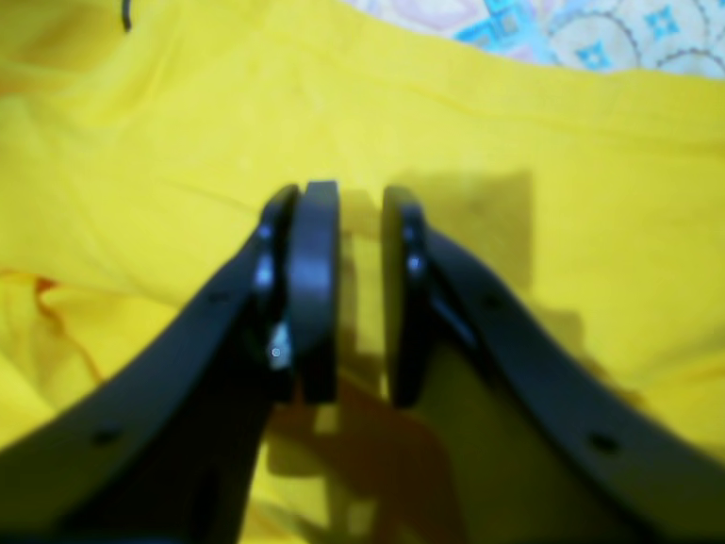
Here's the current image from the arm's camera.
Query: Camera-to-pixel (619, 202) range?
Result: 152 millimeters.
Query: Camera distance of pixel (110, 82)?
Result: 140 millimeters.
Query: Say how far pixel (226, 195) is from pixel (619, 202).
Result: 114 millimeters.
